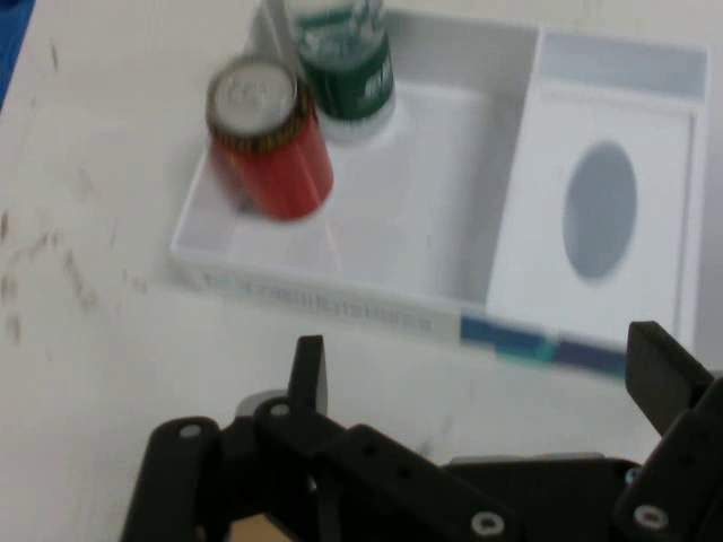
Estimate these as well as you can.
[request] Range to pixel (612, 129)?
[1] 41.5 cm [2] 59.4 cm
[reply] [1] 41.5 cm
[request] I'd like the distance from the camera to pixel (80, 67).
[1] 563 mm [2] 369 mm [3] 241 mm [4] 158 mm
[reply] [1] 563 mm
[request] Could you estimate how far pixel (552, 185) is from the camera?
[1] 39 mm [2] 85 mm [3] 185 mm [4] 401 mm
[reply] [4] 401 mm
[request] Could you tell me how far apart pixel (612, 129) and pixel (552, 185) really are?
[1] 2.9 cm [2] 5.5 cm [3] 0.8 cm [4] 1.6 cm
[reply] [2] 5.5 cm
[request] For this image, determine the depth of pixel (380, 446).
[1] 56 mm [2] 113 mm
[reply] [2] 113 mm
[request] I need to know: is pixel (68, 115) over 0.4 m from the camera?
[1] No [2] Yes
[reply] [2] Yes
